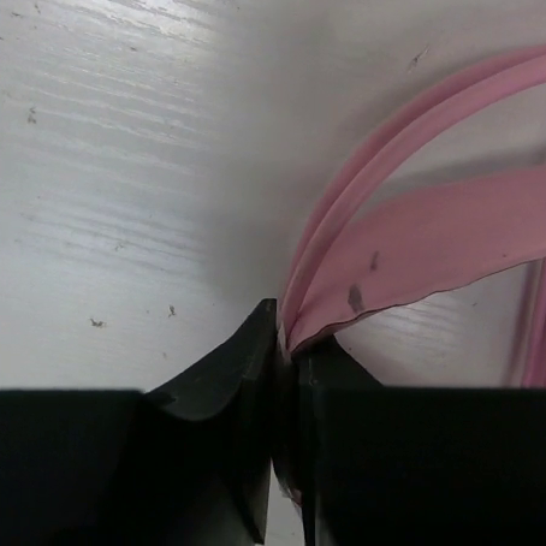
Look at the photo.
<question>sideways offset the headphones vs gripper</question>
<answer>right 3.5 centimeters</answer>
